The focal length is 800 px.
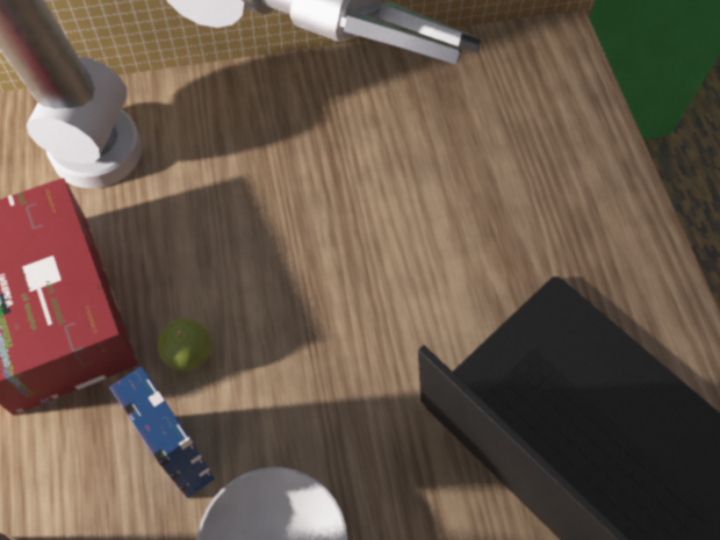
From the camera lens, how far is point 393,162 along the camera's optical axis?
109.8cm

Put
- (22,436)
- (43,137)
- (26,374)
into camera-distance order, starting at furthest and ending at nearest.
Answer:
(43,137), (22,436), (26,374)

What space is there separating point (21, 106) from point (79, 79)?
231 mm

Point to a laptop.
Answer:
[588,429]

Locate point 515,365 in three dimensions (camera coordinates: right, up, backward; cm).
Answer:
(18.4, -11.3, -95.4)

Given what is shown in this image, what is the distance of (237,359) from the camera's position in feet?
3.157

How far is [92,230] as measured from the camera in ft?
3.406

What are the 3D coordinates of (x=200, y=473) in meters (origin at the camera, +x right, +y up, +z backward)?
(-0.168, -0.214, -0.846)

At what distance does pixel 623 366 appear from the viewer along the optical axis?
0.957 metres

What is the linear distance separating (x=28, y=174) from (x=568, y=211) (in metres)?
0.722

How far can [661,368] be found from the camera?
957mm

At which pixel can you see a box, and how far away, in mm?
[162, 432], 751 mm

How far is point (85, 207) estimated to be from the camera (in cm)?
105.4

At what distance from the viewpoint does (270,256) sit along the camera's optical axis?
1027 millimetres

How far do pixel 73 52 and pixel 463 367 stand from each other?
0.587 meters

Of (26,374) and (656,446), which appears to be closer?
(26,374)

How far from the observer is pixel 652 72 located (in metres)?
1.851

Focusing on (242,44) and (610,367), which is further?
(242,44)

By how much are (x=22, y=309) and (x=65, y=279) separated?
5.5cm
